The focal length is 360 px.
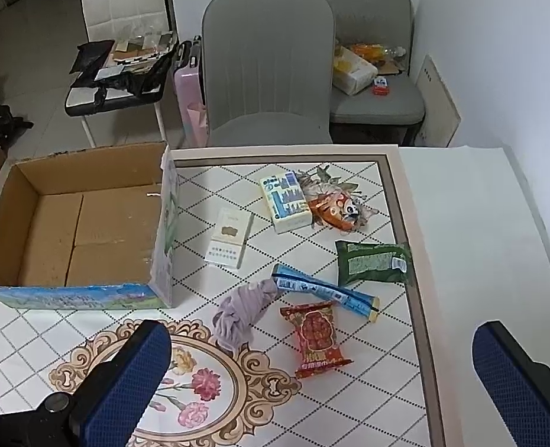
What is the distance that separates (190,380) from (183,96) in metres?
1.068

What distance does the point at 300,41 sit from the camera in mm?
955

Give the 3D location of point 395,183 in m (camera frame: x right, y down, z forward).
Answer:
(0.229, -0.077, 0.665)

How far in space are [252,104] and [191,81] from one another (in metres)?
0.291

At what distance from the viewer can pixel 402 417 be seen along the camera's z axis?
1.500ft

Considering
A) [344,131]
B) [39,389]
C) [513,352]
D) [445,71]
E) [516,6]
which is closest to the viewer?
[513,352]

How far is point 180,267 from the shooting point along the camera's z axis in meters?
0.584

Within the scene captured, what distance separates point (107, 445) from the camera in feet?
0.238

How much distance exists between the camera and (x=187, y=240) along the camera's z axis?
2.000 feet

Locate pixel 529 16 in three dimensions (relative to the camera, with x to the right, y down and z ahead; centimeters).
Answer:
(56.0, -47.5, 57.5)

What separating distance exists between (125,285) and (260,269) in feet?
0.724

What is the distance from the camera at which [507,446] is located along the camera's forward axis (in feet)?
1.349

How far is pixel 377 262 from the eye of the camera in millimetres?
541

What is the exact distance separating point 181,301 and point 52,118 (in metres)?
1.895

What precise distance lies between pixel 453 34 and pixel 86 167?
1097 mm

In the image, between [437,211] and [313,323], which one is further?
[437,211]

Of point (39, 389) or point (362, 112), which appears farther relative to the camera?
point (362, 112)

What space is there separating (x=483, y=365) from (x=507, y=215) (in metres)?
0.667

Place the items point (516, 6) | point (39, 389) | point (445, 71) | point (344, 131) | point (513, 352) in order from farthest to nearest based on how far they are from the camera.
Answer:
point (344, 131)
point (445, 71)
point (516, 6)
point (39, 389)
point (513, 352)

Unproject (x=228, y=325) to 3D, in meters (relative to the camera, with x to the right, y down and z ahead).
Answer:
(-0.072, 0.152, 0.531)

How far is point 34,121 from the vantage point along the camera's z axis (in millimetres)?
1828

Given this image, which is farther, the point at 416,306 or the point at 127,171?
the point at 127,171

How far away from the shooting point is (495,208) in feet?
2.079
